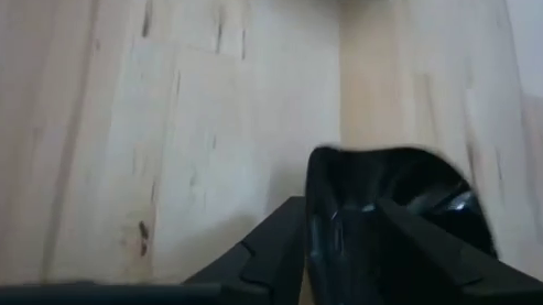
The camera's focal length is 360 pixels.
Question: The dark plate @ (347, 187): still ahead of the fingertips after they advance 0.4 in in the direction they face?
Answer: Yes.

